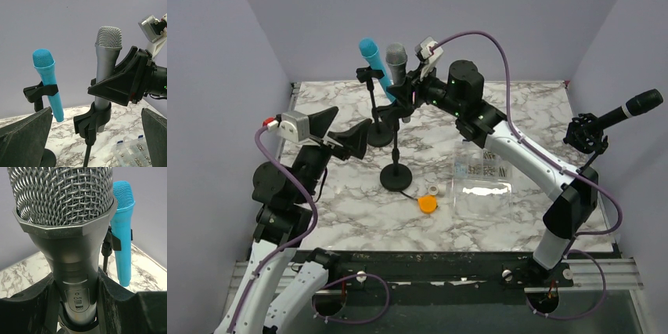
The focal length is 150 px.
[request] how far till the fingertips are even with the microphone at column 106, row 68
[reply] Looking down the gripper's axis, the fingertips are behind the microphone at column 106, row 68 by 0.131 metres.
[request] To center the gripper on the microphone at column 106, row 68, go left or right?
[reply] With the gripper as reference, the microphone at column 106, row 68 sits to the right.
